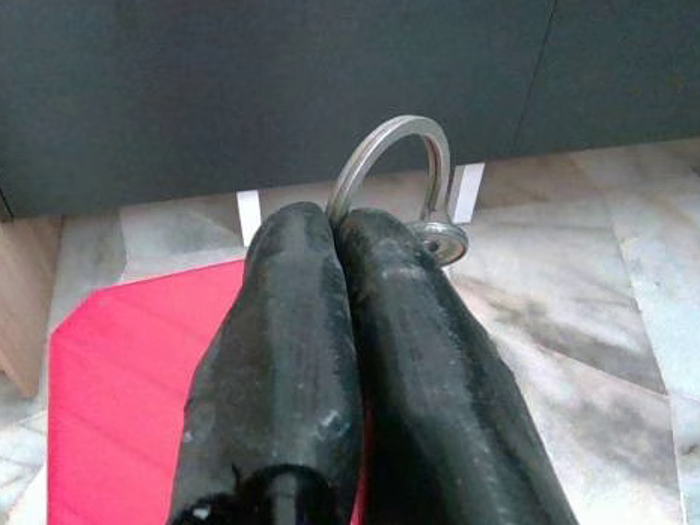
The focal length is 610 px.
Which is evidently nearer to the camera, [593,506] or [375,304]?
[375,304]

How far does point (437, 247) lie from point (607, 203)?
1.116 m

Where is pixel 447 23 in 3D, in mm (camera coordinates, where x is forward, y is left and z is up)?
(698, -112, 278)

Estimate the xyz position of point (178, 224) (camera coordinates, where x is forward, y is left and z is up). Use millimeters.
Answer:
(1011, 297, 66)

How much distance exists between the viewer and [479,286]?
3.208 feet

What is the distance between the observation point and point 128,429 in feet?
1.176

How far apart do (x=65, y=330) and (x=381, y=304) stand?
39.7cm

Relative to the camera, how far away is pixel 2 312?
713mm

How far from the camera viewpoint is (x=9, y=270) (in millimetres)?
750

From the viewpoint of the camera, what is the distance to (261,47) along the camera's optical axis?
2.159 feet

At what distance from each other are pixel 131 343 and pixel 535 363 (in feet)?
2.130

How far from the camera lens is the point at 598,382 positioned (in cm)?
87.7

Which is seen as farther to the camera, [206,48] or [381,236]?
[206,48]

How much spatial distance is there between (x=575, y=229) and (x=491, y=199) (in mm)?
152

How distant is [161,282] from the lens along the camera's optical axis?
0.436 m

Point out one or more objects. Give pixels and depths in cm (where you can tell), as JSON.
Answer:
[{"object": "silver key ring", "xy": [387, 143]}, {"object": "black low console", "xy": [246, 51], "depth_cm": 65.8}, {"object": "red plastic stool", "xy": [125, 399], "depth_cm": 37.2}]

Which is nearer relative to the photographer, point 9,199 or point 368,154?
point 368,154

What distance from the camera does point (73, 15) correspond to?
0.578 meters
